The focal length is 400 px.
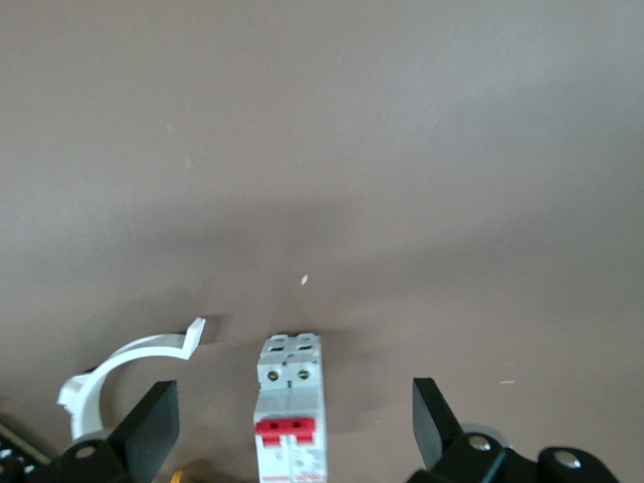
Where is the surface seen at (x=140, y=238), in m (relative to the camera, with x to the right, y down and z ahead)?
(-0.116, -0.002, 0.254)

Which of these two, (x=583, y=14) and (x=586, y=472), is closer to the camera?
(x=586, y=472)

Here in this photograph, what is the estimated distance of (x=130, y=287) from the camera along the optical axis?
10.23 inches

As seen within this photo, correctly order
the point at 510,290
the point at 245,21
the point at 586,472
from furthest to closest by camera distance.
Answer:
the point at 510,290, the point at 245,21, the point at 586,472

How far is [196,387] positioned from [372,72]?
23.6 centimetres

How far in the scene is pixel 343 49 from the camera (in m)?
0.235

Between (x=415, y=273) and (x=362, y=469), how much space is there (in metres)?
0.149

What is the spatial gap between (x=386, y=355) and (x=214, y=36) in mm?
228

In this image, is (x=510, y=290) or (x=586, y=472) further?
(x=510, y=290)

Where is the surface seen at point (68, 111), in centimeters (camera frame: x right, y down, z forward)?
(-15.4, -7.9, 24.0)

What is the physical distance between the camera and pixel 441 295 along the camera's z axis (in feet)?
0.860

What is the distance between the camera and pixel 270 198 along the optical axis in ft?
0.821

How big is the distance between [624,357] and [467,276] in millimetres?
127

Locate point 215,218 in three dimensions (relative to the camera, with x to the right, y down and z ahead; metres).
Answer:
(-0.067, -0.014, 0.252)

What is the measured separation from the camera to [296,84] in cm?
23.9

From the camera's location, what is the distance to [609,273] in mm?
260

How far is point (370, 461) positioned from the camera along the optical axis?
28.5cm

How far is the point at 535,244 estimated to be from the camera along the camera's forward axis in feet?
0.841

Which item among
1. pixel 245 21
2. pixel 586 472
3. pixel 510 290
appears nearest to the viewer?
pixel 586 472

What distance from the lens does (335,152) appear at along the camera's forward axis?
0.806ft

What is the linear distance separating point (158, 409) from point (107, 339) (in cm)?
16.2

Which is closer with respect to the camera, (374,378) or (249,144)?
(249,144)

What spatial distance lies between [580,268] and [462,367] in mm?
101
